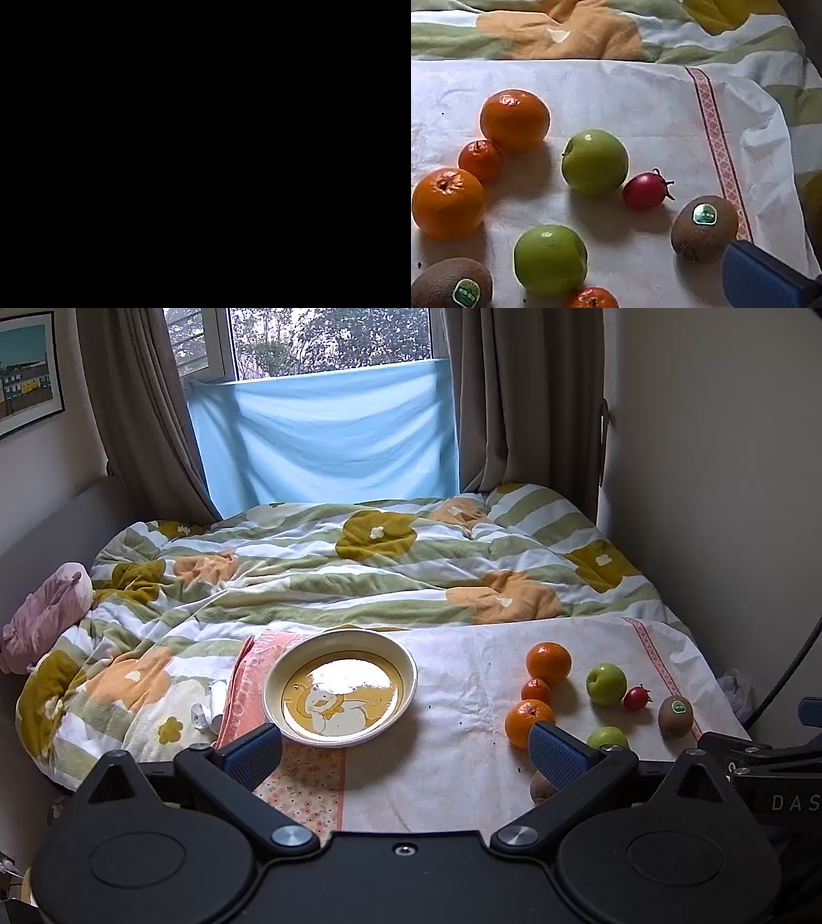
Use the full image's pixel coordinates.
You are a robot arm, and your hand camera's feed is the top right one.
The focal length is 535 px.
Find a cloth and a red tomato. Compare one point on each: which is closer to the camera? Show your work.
Cloth: at (412, 109), depth ~ 52.1 cm
Red tomato: at (644, 191), depth ~ 42.8 cm
Compare the depths: 42.8 < 52.1
Closer to the camera: red tomato
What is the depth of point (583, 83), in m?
0.554
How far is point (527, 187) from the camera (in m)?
0.454
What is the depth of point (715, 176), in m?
0.465
